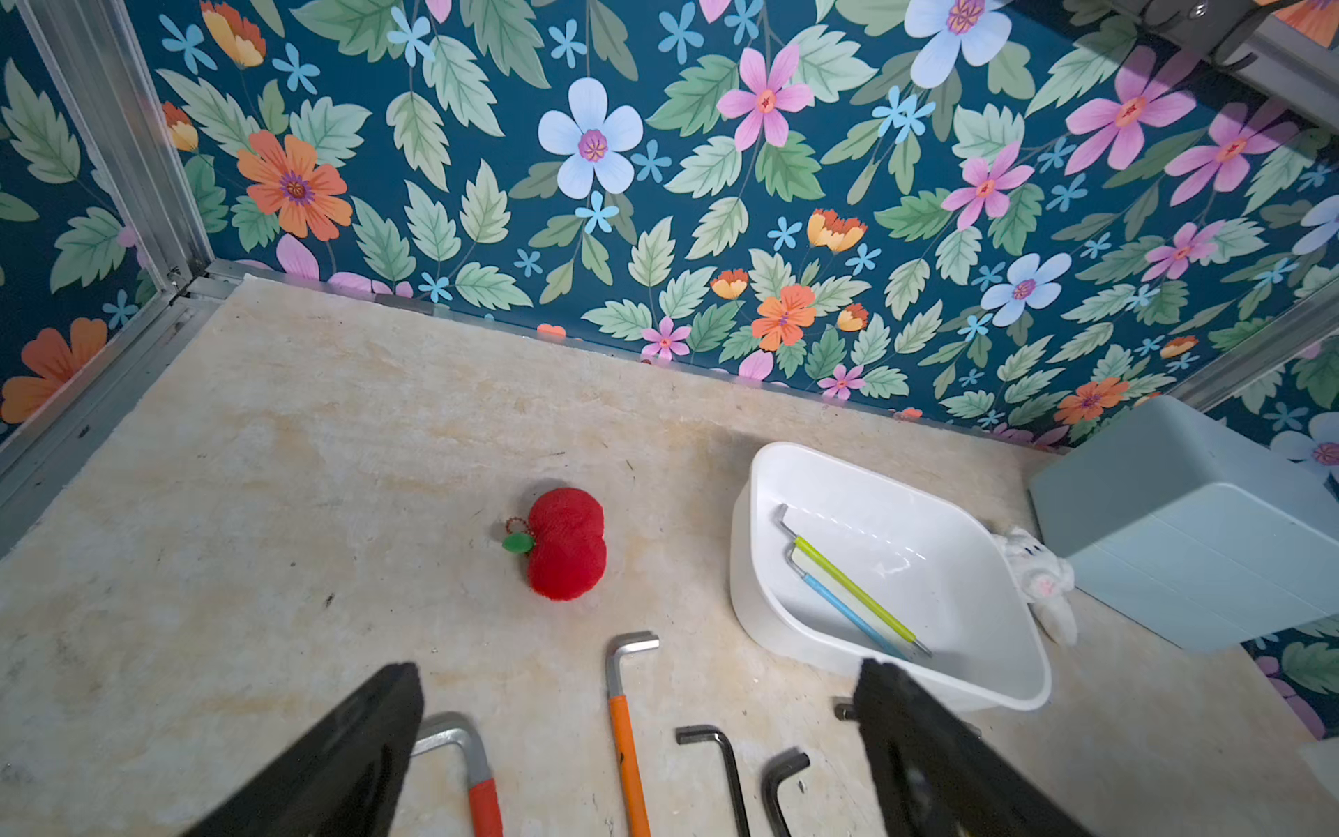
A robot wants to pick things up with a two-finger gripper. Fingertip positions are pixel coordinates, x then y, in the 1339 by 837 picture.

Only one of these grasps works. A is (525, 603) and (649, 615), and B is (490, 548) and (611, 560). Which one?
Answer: B

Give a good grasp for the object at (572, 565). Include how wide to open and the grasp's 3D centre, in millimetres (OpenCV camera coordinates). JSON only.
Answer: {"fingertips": [[495, 534], [613, 571]], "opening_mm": 90, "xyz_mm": [-69, 91, 347]}

